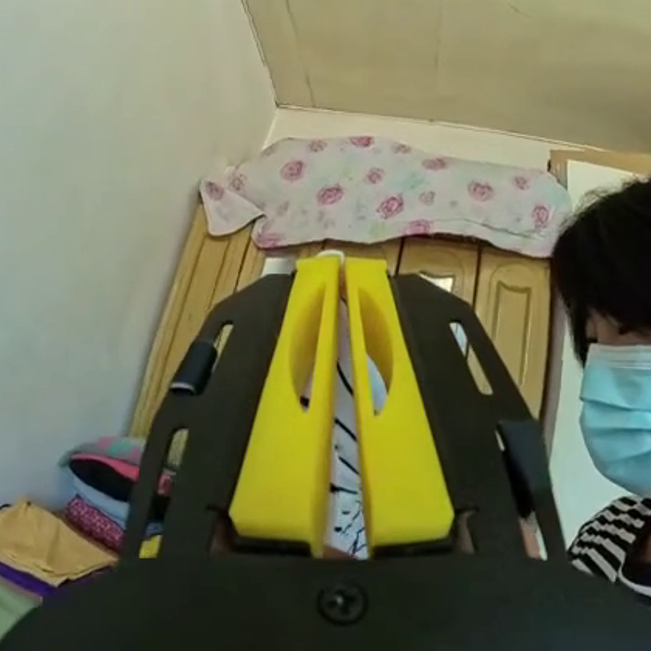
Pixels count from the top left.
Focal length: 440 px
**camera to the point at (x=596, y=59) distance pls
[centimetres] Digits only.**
187.3

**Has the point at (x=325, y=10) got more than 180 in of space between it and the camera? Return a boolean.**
False

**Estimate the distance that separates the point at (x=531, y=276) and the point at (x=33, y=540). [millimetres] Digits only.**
2291

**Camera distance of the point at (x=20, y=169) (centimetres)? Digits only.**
119.0

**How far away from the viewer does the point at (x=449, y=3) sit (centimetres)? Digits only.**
185.3

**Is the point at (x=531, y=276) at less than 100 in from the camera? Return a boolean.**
True

